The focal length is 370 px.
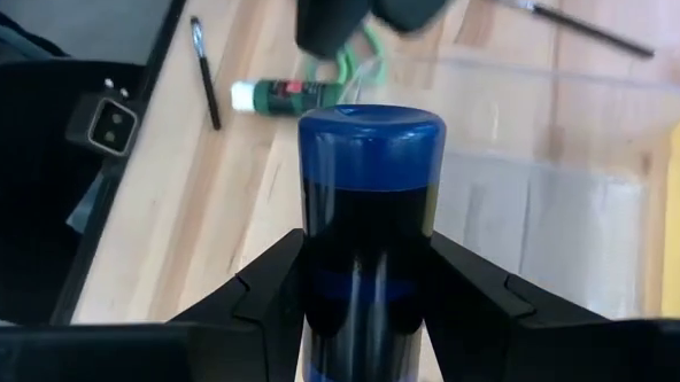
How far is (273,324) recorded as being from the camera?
66 millimetres

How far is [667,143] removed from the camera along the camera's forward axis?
0.296 meters

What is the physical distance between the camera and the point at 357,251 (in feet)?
0.264

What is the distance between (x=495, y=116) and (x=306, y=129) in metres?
0.287

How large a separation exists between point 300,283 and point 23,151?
2.364 ft

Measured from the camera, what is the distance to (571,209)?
0.294 m

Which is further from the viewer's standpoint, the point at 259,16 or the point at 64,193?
the point at 64,193

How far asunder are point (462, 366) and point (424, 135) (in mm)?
47

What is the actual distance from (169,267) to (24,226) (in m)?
0.464

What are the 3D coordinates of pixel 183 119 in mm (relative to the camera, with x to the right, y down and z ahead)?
(-154, -70, 364)

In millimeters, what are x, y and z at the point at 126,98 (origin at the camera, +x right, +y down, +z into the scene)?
(-206, -90, 354)

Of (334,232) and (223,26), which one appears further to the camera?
(223,26)

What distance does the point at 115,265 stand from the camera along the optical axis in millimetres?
338

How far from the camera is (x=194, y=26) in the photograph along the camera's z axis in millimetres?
383

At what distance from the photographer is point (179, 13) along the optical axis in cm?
39.6

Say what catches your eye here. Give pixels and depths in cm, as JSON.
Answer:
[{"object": "blue paint bottle", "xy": [368, 211], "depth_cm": 7.7}]

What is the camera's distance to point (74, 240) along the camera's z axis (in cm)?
63.7

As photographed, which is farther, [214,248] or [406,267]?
[214,248]
